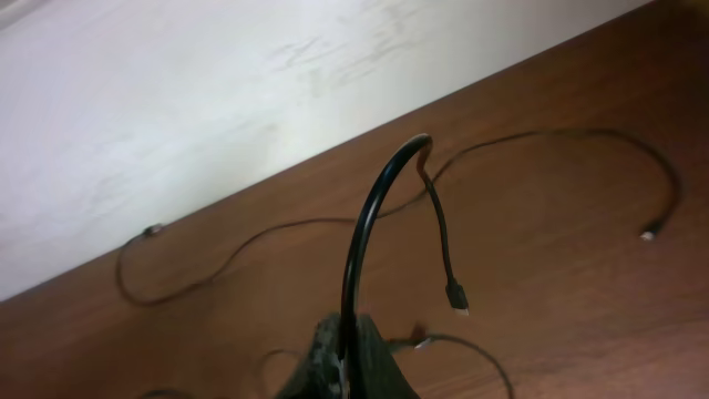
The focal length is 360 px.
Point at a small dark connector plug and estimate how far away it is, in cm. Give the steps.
Pixel: (454, 288)
Endpoints: (451, 280), (462, 313)
Size in the image = sqrt((462 - 451)^2 + (313 - 280)^2) = 35 px
Real size ≈ 4.1 cm
Distance = focal length * real size / size in the image = 360 * 4.1 / 35 = 42.2 cm
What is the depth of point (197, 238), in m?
0.631
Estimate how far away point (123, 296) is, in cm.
62.5
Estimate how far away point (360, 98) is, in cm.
55.8
